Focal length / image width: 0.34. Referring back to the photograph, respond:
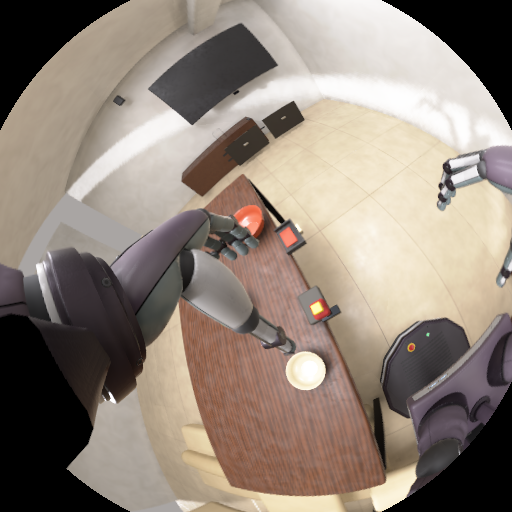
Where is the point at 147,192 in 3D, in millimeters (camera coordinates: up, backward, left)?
(1317, -2902, 2250)

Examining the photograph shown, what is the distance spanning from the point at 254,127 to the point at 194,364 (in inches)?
113.59

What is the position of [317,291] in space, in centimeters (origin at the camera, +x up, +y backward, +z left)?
(-10.3, -47.1, -17.9)

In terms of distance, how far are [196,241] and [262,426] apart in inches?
26.70

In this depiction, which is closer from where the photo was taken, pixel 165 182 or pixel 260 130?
pixel 260 130

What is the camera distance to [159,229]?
8.1cm

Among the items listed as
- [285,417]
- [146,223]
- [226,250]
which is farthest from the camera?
[146,223]

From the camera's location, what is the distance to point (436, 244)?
77.5 centimetres

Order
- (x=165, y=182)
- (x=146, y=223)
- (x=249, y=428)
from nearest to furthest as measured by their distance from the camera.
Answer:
(x=249, y=428)
(x=165, y=182)
(x=146, y=223)

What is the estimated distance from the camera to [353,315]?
3.373 ft

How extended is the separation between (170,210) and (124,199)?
1.121m

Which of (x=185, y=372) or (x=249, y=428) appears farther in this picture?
(x=185, y=372)

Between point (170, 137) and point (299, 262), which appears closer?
point (299, 262)

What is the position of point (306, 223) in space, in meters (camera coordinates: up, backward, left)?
(0.305, -1.544, -0.473)

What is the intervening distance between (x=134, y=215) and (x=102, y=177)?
1196 mm

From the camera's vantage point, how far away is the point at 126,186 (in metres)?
2.592

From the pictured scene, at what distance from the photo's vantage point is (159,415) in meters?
1.647

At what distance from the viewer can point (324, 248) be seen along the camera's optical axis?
135.3 centimetres

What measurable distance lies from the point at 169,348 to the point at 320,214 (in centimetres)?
259.7

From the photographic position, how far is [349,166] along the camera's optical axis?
4.826 feet

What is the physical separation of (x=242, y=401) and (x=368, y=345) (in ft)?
2.989

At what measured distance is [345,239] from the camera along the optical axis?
126.8 cm

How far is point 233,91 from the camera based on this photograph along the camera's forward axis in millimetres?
1794
